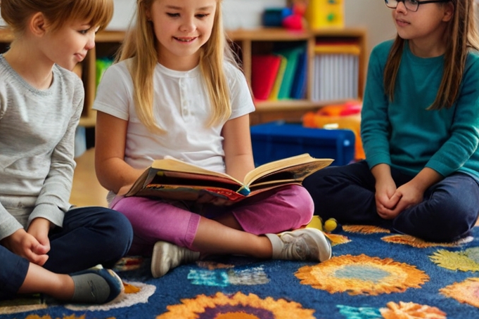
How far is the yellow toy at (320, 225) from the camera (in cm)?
177.8
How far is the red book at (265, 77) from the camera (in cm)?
353.9
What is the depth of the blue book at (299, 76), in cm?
360.7
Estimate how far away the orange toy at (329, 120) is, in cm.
292.2
